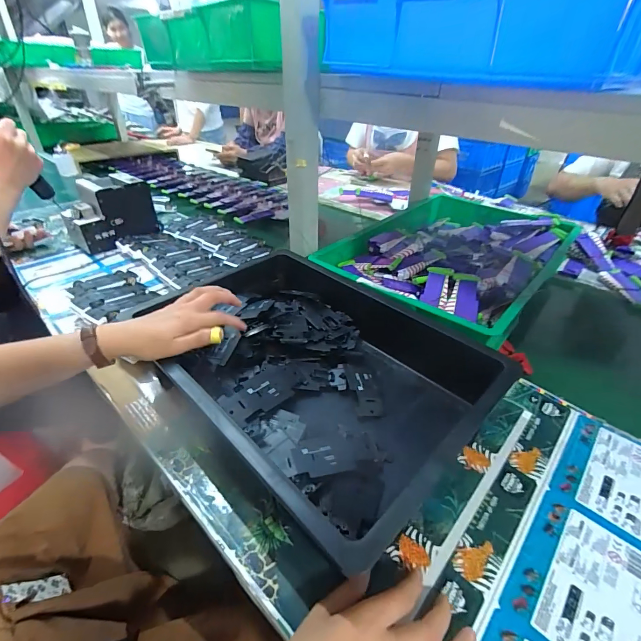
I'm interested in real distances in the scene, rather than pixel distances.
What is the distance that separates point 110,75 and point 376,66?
3.473ft

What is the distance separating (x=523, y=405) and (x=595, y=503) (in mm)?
134

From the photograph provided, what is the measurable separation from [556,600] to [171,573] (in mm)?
575

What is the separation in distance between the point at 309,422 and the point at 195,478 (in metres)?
0.146

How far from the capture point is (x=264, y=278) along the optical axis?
68.3 cm

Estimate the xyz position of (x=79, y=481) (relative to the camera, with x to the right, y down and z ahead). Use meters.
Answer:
(-0.431, 0.287, 0.634)

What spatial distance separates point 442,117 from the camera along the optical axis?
45.4 cm

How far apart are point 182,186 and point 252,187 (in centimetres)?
26.5

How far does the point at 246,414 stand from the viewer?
1.407ft

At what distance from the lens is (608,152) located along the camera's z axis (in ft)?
1.153

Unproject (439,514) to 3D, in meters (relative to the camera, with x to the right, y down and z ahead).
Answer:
(0.125, 0.205, 0.371)

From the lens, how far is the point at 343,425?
0.453 meters

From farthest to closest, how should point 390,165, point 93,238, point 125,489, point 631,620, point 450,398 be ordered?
1. point 390,165
2. point 93,238
3. point 125,489
4. point 450,398
5. point 631,620

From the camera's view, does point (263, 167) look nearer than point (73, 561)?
No

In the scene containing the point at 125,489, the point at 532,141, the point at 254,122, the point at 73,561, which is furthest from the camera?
the point at 254,122

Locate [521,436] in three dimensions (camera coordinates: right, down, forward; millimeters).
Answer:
(254, 147, 446)

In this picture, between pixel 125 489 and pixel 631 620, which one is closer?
pixel 631 620

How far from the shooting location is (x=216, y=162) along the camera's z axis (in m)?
1.619

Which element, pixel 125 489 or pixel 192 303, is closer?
pixel 192 303

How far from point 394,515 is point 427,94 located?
48.1cm

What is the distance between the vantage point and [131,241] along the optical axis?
86.0cm

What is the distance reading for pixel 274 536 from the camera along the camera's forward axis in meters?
0.358

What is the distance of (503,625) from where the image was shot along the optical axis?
0.298 metres
